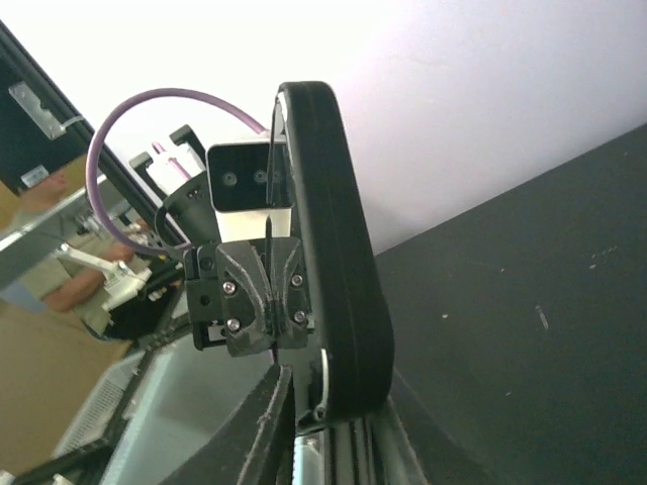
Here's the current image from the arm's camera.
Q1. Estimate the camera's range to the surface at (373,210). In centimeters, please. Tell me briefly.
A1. The z-distance from the camera to the surface at (373,210) is 84.2 centimeters.

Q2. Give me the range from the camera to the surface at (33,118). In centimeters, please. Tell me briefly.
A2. The camera sees the surface at (33,118) at a depth of 78.2 centimeters.

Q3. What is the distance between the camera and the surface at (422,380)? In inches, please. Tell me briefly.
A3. Relative to the camera, the surface at (422,380) sits at a depth of 20.1 inches.

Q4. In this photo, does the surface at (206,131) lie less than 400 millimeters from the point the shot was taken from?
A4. no

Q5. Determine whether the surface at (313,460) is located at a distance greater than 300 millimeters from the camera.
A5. yes

